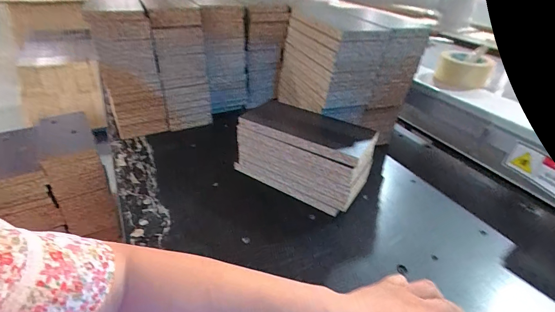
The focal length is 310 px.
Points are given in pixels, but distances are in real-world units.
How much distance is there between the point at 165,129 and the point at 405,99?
0.48 meters

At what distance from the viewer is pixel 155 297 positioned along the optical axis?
0.879 ft

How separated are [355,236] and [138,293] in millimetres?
278

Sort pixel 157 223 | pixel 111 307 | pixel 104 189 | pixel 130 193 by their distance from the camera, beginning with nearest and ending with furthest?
pixel 111 307, pixel 157 223, pixel 130 193, pixel 104 189

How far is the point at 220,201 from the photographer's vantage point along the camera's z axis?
1.571ft

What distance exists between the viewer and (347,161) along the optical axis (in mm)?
408

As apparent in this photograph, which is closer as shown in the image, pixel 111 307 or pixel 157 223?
pixel 111 307

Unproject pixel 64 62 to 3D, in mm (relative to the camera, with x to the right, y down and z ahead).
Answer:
(-1139, -501, 1664)

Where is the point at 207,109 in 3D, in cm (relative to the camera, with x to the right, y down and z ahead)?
(-15.2, -10.0, 67.3)

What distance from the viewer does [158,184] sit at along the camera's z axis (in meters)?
0.50

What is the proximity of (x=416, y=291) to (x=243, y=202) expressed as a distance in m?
0.26

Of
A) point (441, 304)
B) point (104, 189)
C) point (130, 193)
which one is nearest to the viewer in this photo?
point (441, 304)

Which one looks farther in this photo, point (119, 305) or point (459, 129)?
point (459, 129)

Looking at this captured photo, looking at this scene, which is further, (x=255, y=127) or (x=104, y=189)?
(x=104, y=189)

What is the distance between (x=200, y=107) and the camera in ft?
2.15

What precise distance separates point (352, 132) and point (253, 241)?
207mm

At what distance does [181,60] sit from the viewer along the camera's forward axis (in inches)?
22.67

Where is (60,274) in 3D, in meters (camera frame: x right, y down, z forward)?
(-0.157, 0.085, 0.224)

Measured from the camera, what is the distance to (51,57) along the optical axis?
5.613ft

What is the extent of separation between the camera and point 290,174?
1.564 ft

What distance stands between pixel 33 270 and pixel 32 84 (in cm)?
199.3

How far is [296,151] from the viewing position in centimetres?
44.6

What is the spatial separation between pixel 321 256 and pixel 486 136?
0.39m
